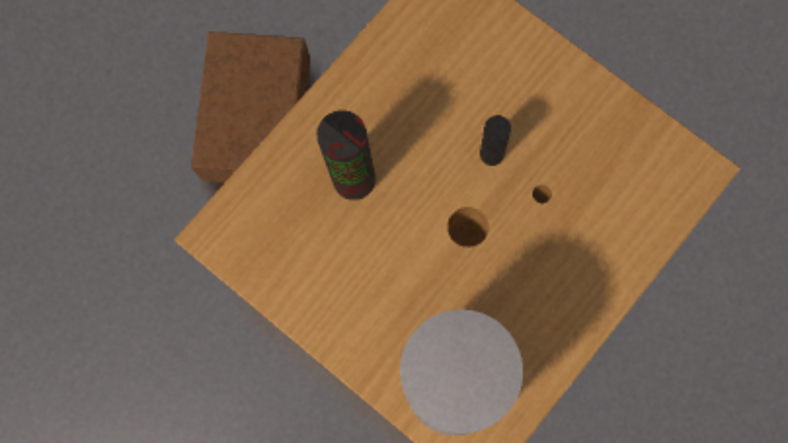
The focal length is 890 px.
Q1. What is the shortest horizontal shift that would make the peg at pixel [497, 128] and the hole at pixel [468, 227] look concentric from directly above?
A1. Roughly 24 mm

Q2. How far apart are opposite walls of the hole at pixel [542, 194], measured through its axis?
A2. Roughly 6 mm

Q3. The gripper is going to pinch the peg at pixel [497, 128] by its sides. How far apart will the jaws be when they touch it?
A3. Roughly 8 mm

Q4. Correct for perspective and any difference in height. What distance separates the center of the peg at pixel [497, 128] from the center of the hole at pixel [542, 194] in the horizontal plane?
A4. Roughly 19 mm

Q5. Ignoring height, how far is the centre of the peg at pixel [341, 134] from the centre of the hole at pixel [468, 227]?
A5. Roughly 37 mm

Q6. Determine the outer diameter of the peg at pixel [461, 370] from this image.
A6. Roughly 29 mm

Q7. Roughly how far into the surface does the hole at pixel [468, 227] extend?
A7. Roughly 18 mm

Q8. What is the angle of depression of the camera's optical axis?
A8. Roughly 75 degrees

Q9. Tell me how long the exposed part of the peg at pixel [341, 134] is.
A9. Roughly 39 mm

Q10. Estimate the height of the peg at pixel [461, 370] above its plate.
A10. Roughly 49 mm

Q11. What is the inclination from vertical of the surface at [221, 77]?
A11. Roughly 90 degrees

